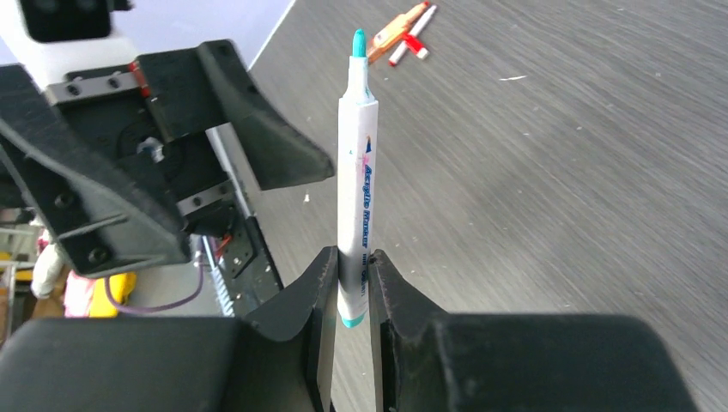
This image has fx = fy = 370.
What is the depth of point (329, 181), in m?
0.491
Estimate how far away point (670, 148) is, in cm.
26.8
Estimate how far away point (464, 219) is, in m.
0.360
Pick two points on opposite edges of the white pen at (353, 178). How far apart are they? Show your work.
Actual span: about 1.2 cm
Endpoints: (337, 178), (373, 178)
Span in pixels = 373 - 337 = 36 px
